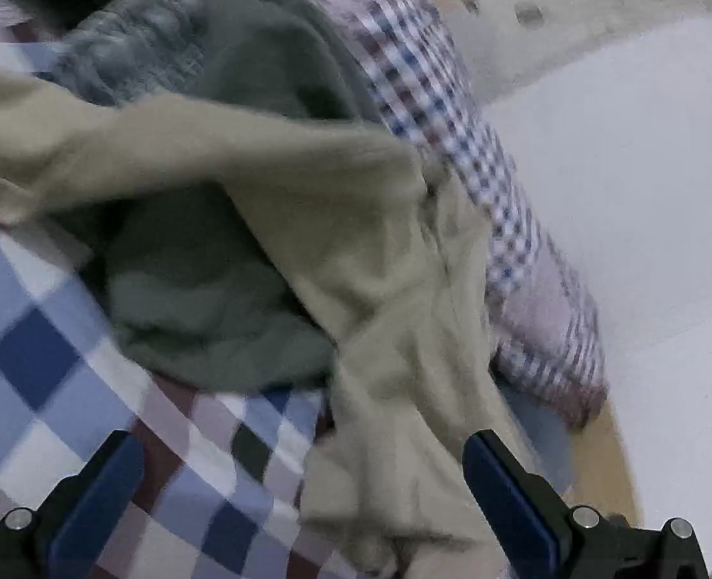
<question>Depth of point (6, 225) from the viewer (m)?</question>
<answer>It's roughly 0.083 meters from the lens.</answer>
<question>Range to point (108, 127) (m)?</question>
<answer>About 0.092 meters.</answer>
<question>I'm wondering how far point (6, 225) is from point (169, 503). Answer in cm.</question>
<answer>It's about 10.4 centimeters.</answer>
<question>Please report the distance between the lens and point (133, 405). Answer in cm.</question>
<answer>Point (133, 405) sits about 10.7 centimeters away.</answer>
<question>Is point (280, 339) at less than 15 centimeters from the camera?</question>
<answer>no</answer>
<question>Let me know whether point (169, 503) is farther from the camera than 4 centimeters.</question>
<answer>yes</answer>
